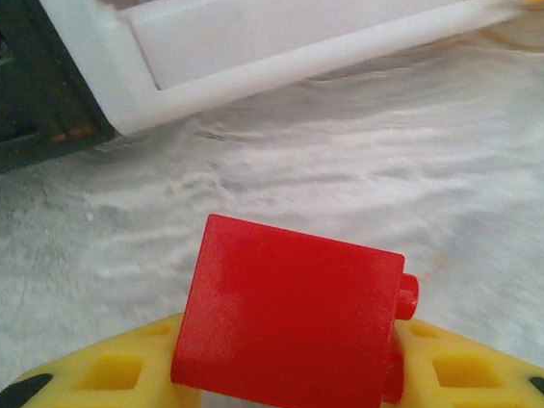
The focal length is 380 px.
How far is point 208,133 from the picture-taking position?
0.430ft

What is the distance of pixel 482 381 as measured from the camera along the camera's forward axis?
6.2 cm

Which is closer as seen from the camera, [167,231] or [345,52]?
[345,52]

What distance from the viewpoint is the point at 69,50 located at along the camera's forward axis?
0.282 feet

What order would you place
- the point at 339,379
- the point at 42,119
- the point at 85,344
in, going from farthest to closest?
the point at 85,344 → the point at 42,119 → the point at 339,379

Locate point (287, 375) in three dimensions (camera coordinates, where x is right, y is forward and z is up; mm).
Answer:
(3, 67, -31)

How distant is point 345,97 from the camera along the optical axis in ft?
0.433

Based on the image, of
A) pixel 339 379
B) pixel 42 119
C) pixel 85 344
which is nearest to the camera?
pixel 339 379

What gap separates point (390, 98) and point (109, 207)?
0.104 metres

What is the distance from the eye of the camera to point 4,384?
0.389 ft

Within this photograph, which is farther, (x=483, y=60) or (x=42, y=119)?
(x=483, y=60)

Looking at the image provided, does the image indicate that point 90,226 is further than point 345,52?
Yes

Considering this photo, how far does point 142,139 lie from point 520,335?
0.139m

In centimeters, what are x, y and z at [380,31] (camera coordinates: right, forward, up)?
(2.9, 9.8, 4.6)

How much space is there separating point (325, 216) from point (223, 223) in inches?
2.28

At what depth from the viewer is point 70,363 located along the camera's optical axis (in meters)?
0.068

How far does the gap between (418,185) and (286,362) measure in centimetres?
8.2

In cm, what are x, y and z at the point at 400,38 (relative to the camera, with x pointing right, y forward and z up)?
(3.5, 10.0, 4.5)

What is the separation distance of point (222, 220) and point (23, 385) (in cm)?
4.2

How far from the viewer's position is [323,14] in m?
0.094

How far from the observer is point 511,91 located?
131 millimetres

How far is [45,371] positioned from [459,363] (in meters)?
0.073

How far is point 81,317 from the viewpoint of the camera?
0.398ft
